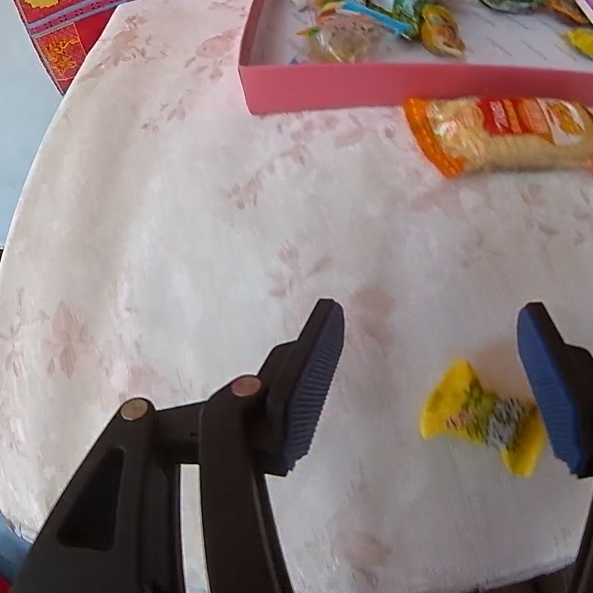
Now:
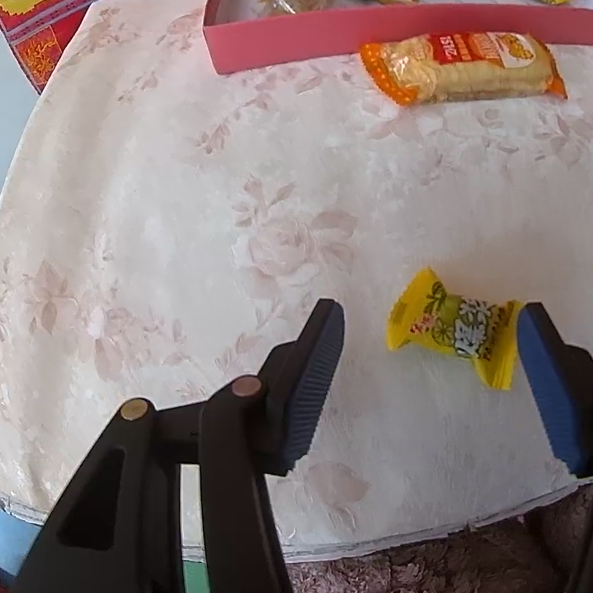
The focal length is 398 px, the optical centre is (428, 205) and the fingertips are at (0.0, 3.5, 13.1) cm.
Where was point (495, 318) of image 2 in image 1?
[526, 415]
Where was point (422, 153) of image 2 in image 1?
[464, 232]
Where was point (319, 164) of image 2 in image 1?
[358, 235]
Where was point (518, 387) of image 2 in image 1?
[539, 470]
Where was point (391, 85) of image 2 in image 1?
[436, 151]
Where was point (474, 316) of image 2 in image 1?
[508, 414]
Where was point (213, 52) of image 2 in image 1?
[247, 91]
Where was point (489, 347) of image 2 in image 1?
[517, 440]
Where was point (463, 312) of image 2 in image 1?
[497, 409]
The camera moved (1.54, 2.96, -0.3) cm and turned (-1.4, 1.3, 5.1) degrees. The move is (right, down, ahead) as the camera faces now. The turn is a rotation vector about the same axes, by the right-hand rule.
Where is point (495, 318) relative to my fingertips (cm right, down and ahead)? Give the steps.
Same point in image 1: (526, 415)
Lens distortion: too large to triangulate
Estimated depth: about 12.8 cm
Right of the camera: about 2.3 cm
Down from the camera: about 3.8 cm
From the fingertips = (right, down, depth) - fingertips = (2.3, 3.8, 12.8) - (0.0, 3.5, 13.1) = (2.3, 0.3, -0.3) cm
Between the fingers? maybe
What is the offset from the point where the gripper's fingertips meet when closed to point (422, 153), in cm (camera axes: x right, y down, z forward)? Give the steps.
Same point in image 1: (464, 232)
Lens distortion: small
With the camera's turn undone = (464, 232) rotated by (1.4, -1.3, -5.1) degrees = (457, 219)
Parallax in y = 219 - 153 = 66 px
Pixels from centre = 219 - 205 = 14 px
Depth = (focal length * move down - pixels from centre * move ahead) / parallax = (398 * 2.96 - 14 * (-0.3)) / 66 = (1178.08 - (-4.2)) / 66 = 1182.28 / 66 = 17.9 cm
Right of the camera = (x - centre x) * depth / focal length = (422 - 428) * 17.9 / 398 = -0.3 cm
Down from the camera = (y - centre y) * depth / focal length = (153 - 205) * 17.9 / 398 = -2.3 cm
From the fingertips = (right, down, depth) - fingertips = (-0.3, -2.3, 17.9) - (0.0, 3.5, 13.1) = (-0.3, -5.8, 4.8) cm
Between the fingers? no
